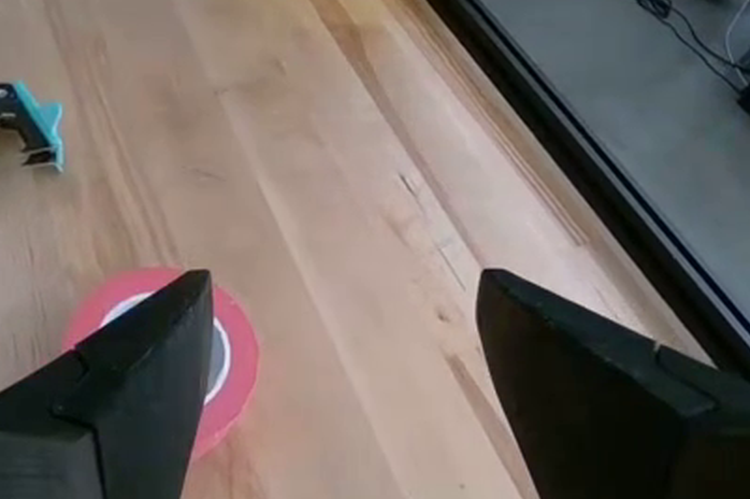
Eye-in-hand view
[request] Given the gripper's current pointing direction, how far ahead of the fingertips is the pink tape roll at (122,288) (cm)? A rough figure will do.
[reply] 9 cm
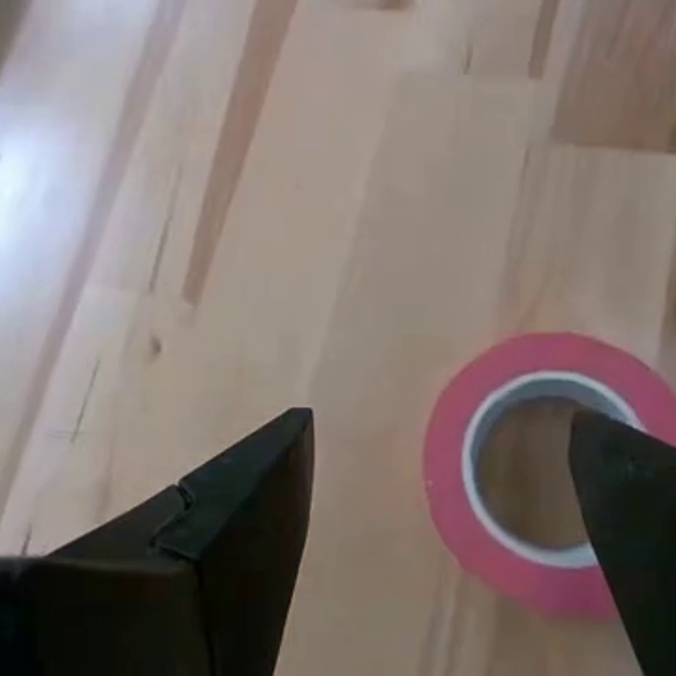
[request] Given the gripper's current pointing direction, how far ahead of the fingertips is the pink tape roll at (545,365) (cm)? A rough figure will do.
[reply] 4 cm
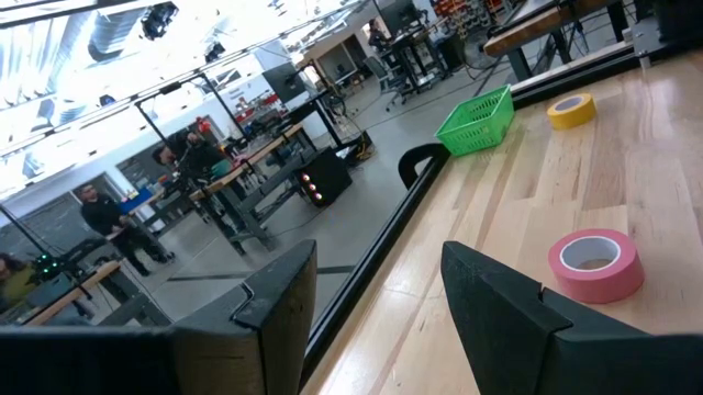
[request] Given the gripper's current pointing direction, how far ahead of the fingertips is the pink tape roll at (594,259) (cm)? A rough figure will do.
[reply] 17 cm
